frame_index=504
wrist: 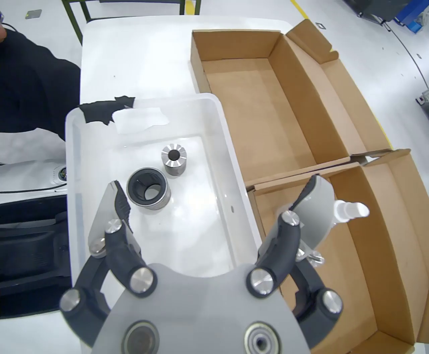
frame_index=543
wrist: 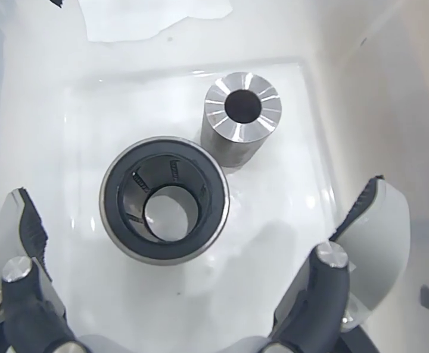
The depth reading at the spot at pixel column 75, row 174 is 17.8 centimetres.
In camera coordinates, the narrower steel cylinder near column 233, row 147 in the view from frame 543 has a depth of 14.5 centimetres.
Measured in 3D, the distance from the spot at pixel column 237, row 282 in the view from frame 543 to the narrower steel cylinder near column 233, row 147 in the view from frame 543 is 8.4 centimetres.
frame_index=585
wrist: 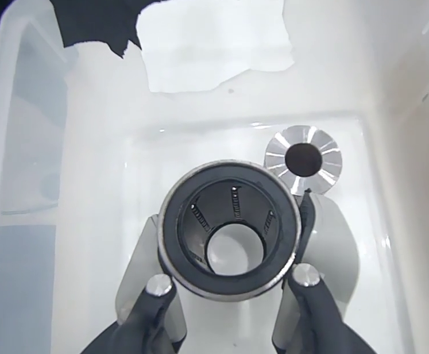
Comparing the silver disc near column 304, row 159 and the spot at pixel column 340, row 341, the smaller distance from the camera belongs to the spot at pixel column 340, row 341.
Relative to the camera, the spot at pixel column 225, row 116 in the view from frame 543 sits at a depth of 13.9 centimetres.
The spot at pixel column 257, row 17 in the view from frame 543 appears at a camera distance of 16.1 centimetres.
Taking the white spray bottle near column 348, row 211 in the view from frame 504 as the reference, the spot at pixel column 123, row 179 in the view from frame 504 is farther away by 10.6 centimetres.
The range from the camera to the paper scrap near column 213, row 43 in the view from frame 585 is 14.1 centimetres.
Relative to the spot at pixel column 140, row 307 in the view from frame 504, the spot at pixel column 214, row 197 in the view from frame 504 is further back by 23.2 centimetres.
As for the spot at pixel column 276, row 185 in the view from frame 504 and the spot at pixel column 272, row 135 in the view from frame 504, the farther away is the spot at pixel column 272, row 135 in the view from frame 504.
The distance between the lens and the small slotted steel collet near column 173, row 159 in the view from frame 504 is 24.3 centimetres.
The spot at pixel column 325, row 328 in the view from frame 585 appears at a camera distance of 6.6 centimetres.
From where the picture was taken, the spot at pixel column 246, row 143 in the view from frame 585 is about 19.6 centimetres away.
